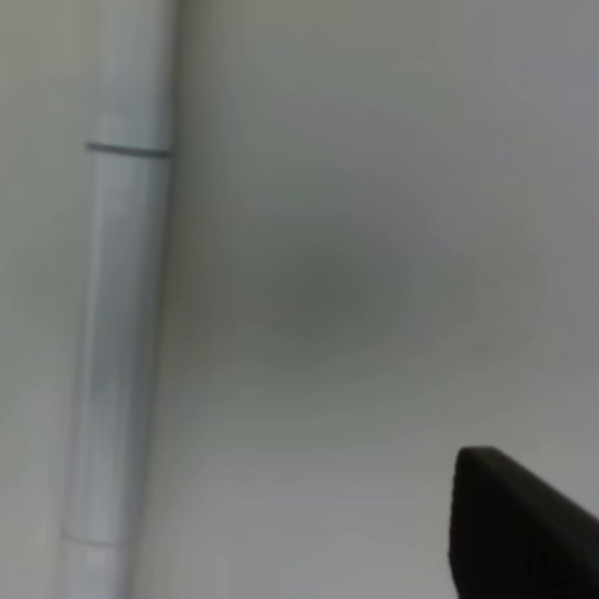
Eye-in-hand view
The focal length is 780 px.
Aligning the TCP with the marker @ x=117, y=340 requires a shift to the left.
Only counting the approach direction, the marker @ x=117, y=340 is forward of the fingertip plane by 4.3 centimetres.
